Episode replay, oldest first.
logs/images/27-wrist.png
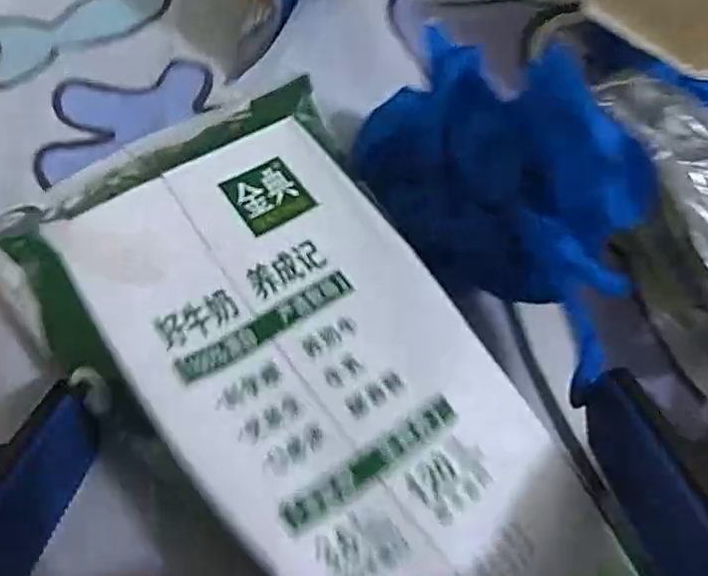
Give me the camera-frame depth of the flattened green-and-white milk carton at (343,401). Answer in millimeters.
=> Looks like 93 mm.
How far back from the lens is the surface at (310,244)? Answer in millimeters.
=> I'd say 105 mm.
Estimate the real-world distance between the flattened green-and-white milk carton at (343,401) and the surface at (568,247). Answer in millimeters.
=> ~50 mm
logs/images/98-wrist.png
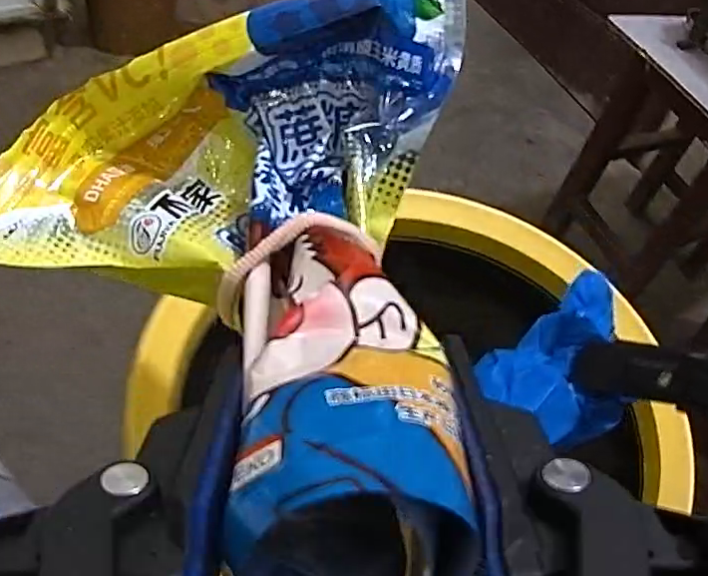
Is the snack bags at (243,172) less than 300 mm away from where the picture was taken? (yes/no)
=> yes
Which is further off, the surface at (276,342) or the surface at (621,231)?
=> The surface at (621,231).
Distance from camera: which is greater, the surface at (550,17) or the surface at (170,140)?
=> I'd go with the surface at (550,17).
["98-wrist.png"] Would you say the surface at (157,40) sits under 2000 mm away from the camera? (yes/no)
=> yes
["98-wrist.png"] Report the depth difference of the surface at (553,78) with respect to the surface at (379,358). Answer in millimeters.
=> It's 1370 mm farther away.
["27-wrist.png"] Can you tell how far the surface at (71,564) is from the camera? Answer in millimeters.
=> Around 101 mm.
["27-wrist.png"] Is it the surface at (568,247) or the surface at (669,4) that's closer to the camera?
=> The surface at (568,247) is closer.
